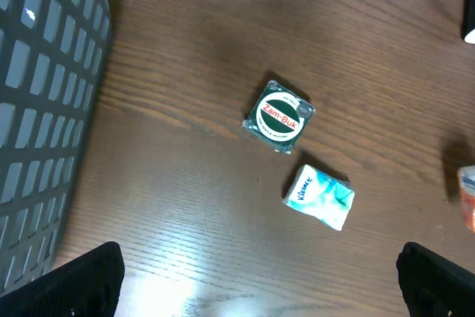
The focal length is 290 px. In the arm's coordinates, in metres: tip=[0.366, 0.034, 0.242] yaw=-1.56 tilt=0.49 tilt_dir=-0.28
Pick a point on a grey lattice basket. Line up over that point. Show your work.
Grey lattice basket: pixel (43, 38)
Where the gripper would land: (225, 190)
Offset right in the image: about -0.121 m
Offset up in the image: about 0.110 m
Image right, in the arm's axes = (cos(yaw), sin(yaw)) = (cos(-1.56), sin(-1.56)) = (0.011, -1.000)
Image up, in the arm's axes = (-sin(yaw), cos(yaw)) = (1.000, 0.011)
Move = offset right * image right + offset up * image up = -0.121 * (0.011, -1.000) + 0.110 * (1.000, 0.011) = (0.109, 0.122) m
Goal = tip + move = (0.366, 0.034) + (0.109, 0.122) = (0.475, 0.156) m
Length of the move = sqrt(0.109^2 + 0.122^2) = 0.164 m
Already lined up (within 0.02 m)? 0.164 >= 0.02, so no
